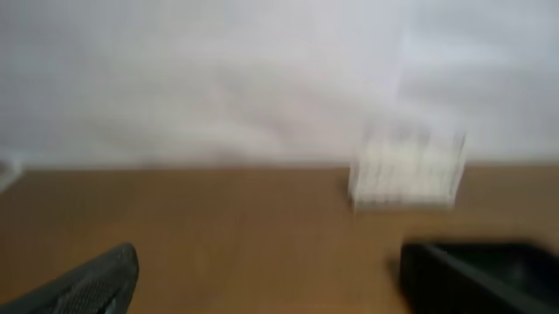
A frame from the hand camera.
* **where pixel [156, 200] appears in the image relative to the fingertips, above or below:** above
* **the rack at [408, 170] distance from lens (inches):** 18.6
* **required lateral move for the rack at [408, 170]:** right
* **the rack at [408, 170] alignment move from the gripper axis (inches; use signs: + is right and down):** (8.0, 6.2)
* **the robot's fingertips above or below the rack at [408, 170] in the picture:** below
